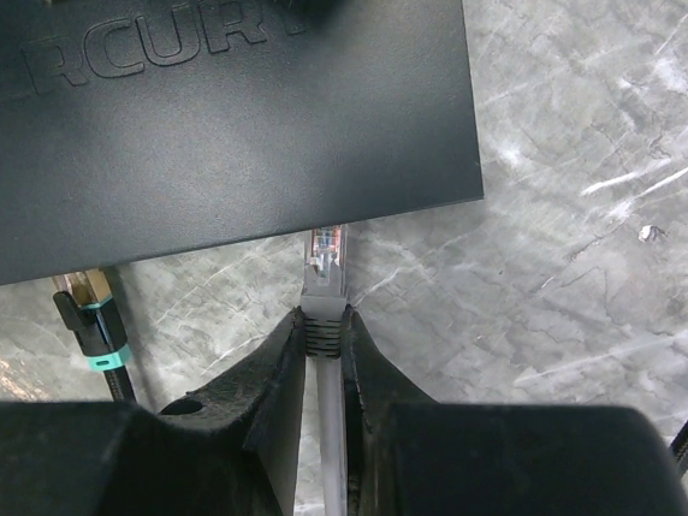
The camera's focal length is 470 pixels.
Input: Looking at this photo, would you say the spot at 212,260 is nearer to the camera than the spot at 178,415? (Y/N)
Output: N.
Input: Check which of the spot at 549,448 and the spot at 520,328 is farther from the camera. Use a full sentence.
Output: Comparing the spot at 549,448 with the spot at 520,328, the object at greater depth is the spot at 520,328.
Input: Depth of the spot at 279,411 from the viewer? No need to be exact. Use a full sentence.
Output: As far as I can tell, the spot at 279,411 is 3 in from the camera.
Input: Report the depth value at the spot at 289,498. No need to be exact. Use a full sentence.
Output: Measured from the camera, the spot at 289,498 is 4 in away.
